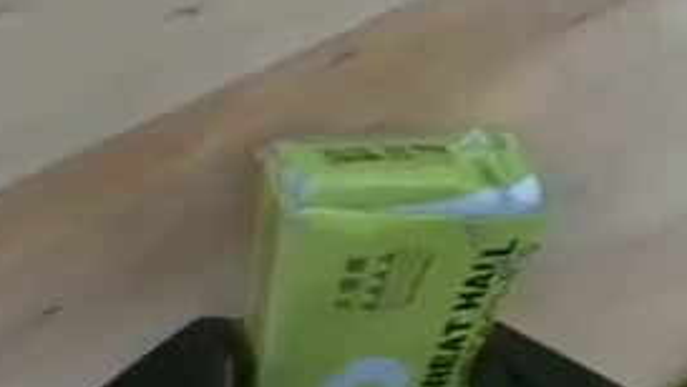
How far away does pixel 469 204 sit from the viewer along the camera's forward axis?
86 mm

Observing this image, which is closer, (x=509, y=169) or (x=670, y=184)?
(x=509, y=169)

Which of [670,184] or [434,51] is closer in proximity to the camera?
[434,51]

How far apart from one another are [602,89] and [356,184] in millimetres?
37

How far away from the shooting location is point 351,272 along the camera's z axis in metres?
0.088

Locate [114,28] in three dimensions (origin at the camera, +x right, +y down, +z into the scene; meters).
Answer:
(-0.023, -0.017, 0.081)

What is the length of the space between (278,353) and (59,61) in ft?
0.132

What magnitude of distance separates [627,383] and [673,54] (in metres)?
0.066

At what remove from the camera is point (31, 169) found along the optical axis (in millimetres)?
89

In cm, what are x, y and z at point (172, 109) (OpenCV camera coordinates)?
(-1.9, -0.9, 8.8)

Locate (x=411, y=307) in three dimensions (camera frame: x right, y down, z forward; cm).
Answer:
(0.7, 1.3, 9.3)

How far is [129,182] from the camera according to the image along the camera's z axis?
0.304 ft

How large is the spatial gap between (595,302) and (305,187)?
0.210 feet

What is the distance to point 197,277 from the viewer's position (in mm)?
105

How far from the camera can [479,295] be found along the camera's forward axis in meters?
0.095

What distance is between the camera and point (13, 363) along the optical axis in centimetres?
10.6

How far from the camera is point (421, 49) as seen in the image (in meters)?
0.092

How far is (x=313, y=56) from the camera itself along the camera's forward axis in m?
0.089

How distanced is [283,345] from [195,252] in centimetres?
1.8

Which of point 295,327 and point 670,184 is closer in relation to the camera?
point 295,327

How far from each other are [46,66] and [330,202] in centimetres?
3.2
